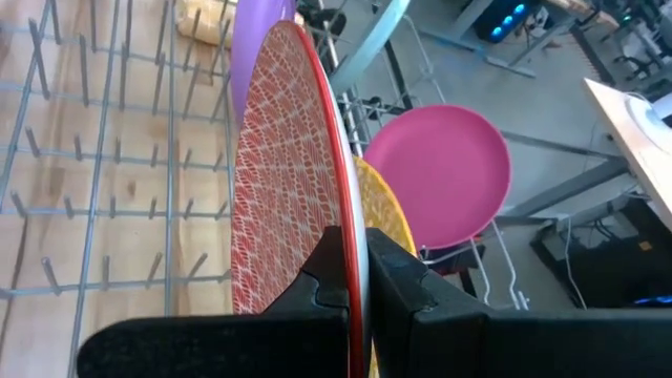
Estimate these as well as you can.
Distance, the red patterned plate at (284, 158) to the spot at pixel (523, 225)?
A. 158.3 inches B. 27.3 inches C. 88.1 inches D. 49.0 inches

C

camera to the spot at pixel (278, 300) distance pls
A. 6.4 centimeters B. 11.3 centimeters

A

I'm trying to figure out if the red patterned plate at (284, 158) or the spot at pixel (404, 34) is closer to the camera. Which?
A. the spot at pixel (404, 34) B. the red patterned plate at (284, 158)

B

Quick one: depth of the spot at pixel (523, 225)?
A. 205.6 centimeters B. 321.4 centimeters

A

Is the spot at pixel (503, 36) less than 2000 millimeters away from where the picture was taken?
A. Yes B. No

B

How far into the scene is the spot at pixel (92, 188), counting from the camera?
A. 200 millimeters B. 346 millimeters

B

